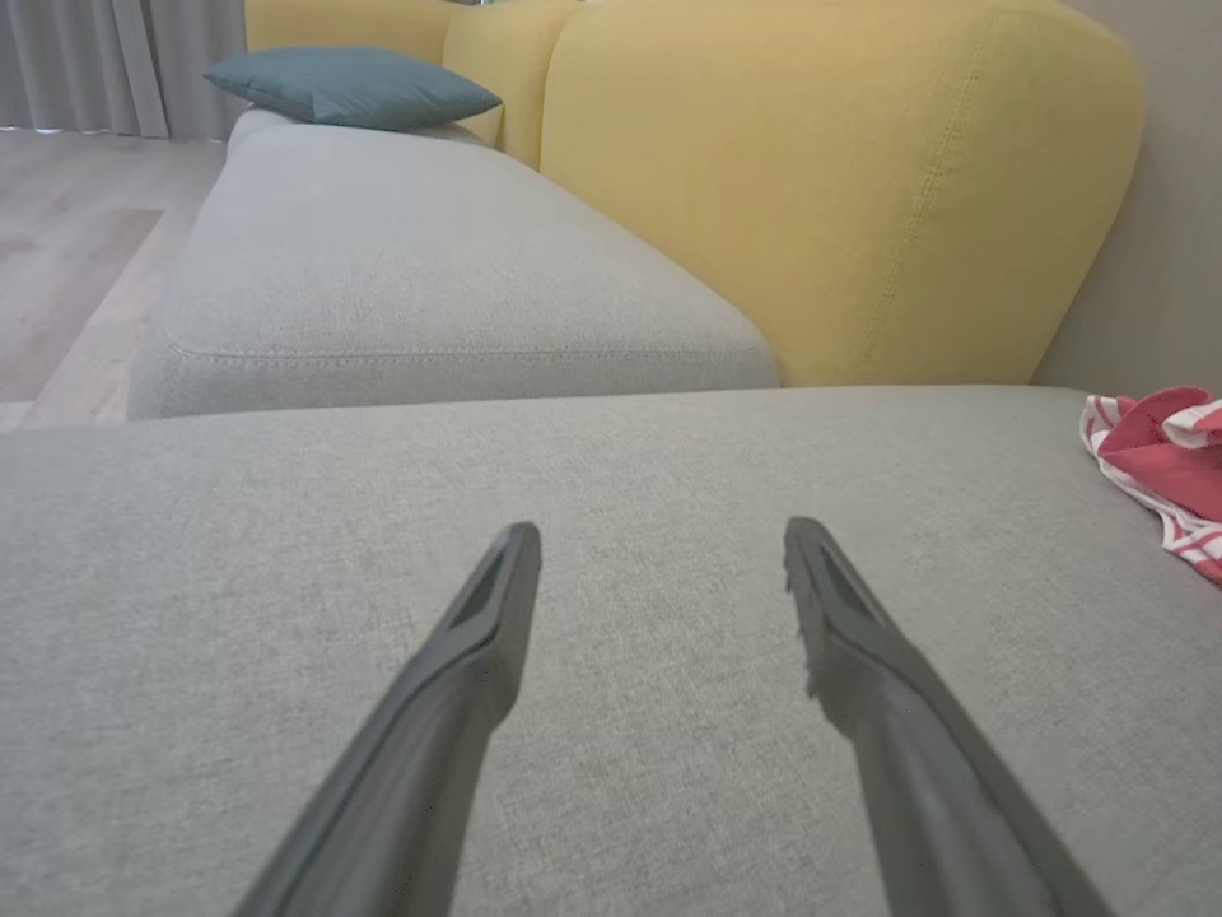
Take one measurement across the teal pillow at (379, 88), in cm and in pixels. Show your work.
True span ≈ 65.2 cm
Endpoints: (206, 73), (501, 99)
Apparent span = √((501 − 206)² + (99 − 73)²) = 296 px
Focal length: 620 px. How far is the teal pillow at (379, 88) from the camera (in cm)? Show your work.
Distance from the camera = focal length × true span / apparent span = 620 × 65.2 / 296 = 136.6 cm
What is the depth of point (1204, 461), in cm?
32.1
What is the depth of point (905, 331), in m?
0.609
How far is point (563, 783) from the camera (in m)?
0.157
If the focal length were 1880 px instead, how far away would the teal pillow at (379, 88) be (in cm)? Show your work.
Distance from the camera = focal length × true span / apparent span = 1880 × 65.2 / 296 = 414.1 cm
